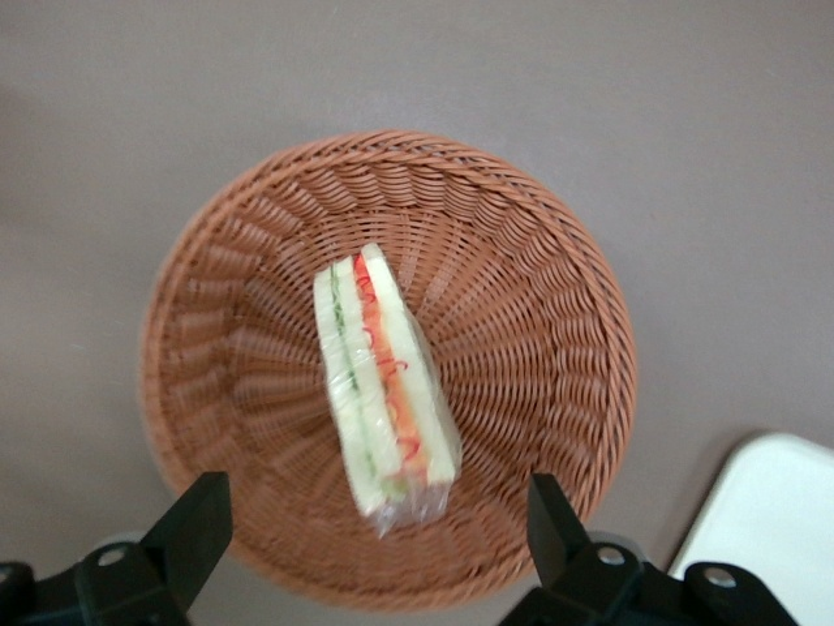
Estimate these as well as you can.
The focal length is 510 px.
The distance from the fingertips to the basket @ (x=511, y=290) is 7.6 inches.
